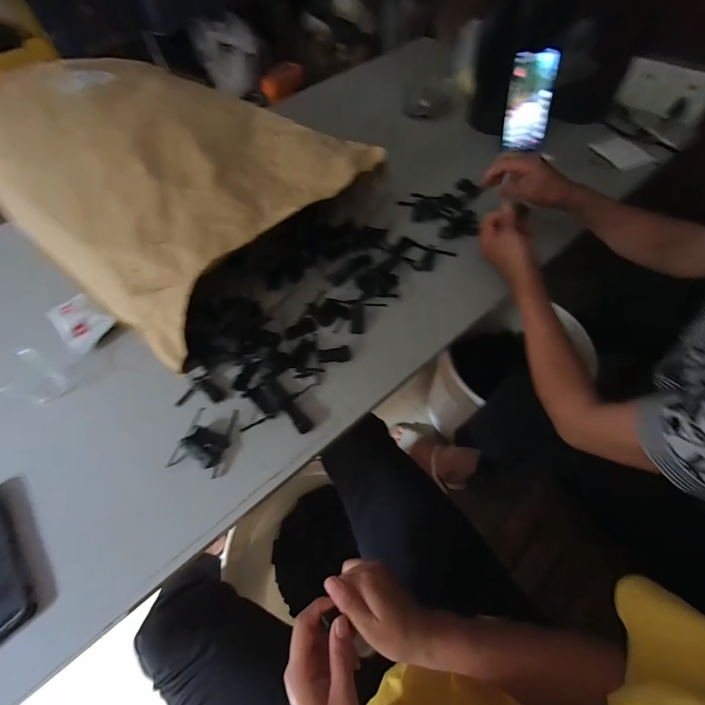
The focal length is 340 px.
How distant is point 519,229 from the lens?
49.4cm

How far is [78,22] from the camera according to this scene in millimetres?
1319

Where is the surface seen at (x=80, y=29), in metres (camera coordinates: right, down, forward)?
(-1.075, -1.274, 1.334)

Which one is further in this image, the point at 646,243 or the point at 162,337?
the point at 646,243

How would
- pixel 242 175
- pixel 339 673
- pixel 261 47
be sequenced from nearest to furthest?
1. pixel 339 673
2. pixel 242 175
3. pixel 261 47

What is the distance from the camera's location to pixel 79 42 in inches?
53.47

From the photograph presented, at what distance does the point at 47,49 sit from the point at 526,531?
1.958m

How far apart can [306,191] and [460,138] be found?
19.22 inches

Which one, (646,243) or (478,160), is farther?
(478,160)

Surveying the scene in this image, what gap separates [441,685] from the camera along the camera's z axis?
1.129 feet

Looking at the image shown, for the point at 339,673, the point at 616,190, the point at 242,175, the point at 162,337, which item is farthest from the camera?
the point at 616,190

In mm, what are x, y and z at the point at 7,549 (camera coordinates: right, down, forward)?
(-390, 223, 382)

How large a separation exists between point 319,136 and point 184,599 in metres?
0.756

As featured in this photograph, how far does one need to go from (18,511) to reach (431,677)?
50.9cm

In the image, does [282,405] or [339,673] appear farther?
[282,405]

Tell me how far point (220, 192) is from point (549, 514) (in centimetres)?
71.8

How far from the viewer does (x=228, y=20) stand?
1.478 m

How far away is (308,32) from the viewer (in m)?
1.858

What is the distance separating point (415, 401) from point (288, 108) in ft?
2.717

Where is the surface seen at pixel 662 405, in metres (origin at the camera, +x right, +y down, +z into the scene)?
(0.301, 0.051, 0.328)

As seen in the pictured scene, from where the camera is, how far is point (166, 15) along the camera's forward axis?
1.397 meters

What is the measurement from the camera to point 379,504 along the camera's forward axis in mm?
496

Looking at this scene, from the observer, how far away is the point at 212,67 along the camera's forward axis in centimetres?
160.1
